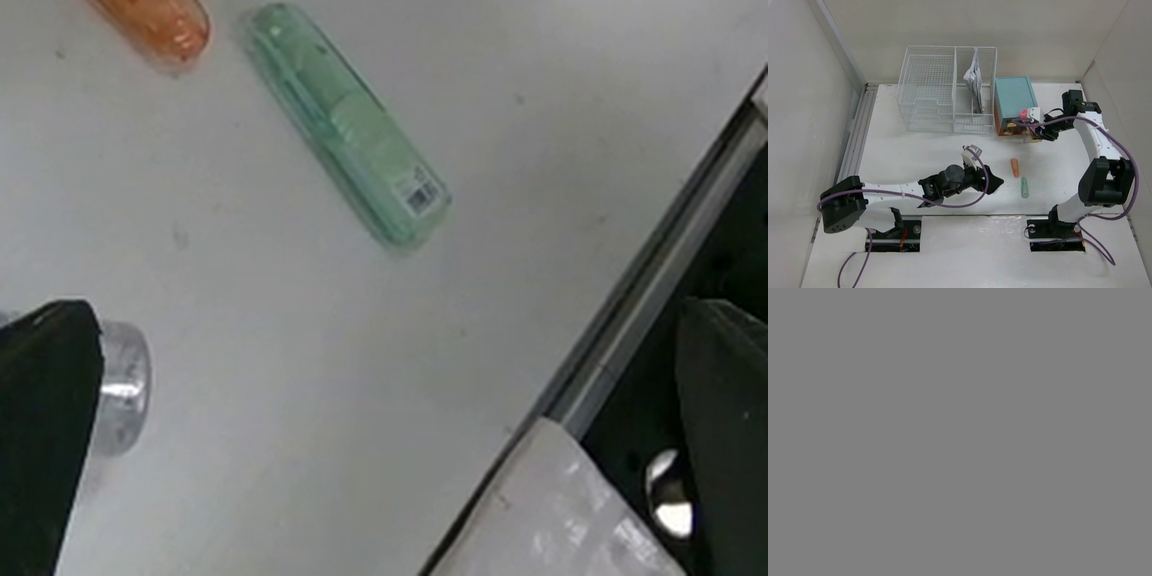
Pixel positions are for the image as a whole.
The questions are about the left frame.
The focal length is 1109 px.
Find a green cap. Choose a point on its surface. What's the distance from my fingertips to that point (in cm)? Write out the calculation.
Where the fingertips would meet: at (379, 323), depth ≈ 14.9 cm
Green cap: at (351, 119), depth ≈ 34.0 cm
Forward = object depth - fingertip depth = 34.0 - 14.9 = 19.1 cm
Right of the fingertips ≈ -1.6 cm
Down from the fingertips ≈ -4.1 cm
Total distance = √(forward² + right² + down²) = √(19.1² + (-1.6)² + (-4.1)²) = 19.6 cm
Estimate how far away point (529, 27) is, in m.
0.423
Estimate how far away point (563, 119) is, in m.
0.416
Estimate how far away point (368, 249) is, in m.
0.343
